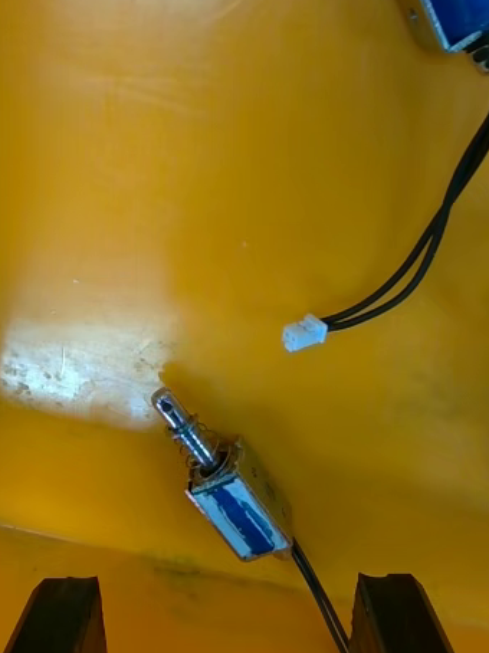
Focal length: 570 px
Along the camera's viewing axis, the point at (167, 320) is 5.1 inches out.
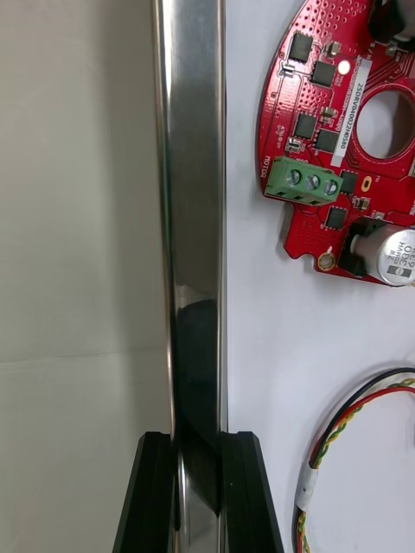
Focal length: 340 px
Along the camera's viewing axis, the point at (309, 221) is 5.1 inches out.
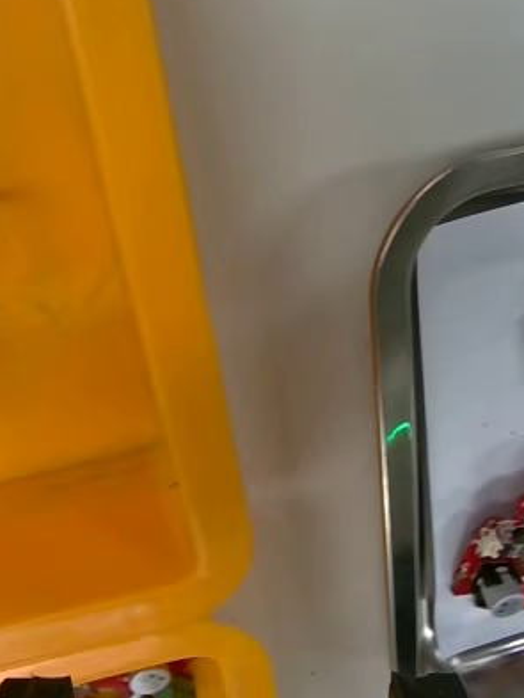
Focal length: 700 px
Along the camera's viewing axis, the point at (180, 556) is 7.8 inches out.
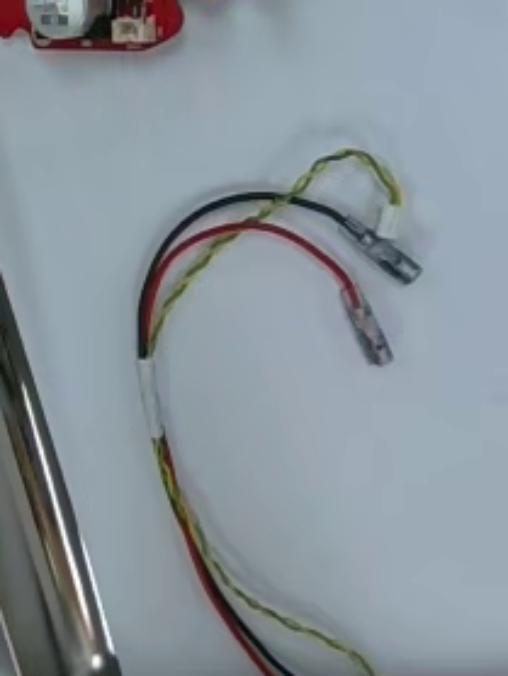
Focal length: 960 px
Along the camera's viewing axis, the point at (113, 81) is 9.4 inches out.
